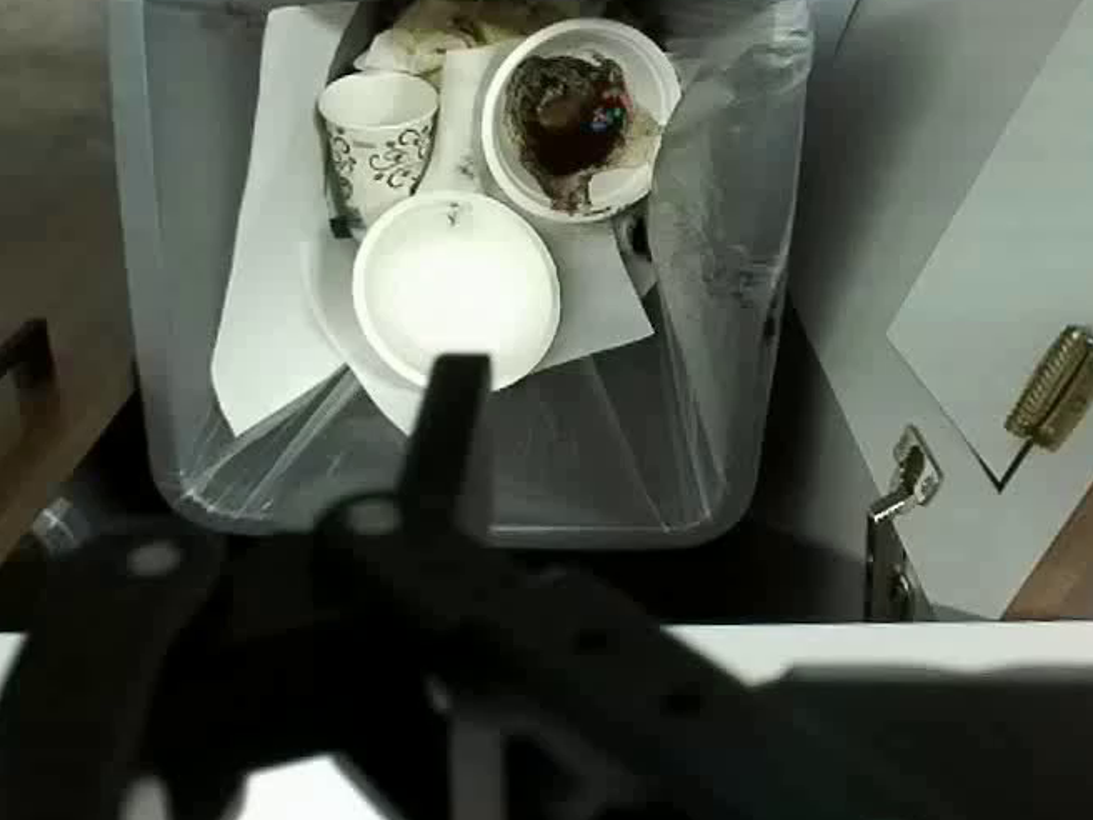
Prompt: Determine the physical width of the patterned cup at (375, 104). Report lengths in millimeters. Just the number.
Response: 78

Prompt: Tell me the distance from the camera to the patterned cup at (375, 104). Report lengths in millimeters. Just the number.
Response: 907

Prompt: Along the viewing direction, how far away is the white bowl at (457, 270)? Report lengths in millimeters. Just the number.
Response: 930

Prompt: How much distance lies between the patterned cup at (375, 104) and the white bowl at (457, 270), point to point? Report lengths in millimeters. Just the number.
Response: 138

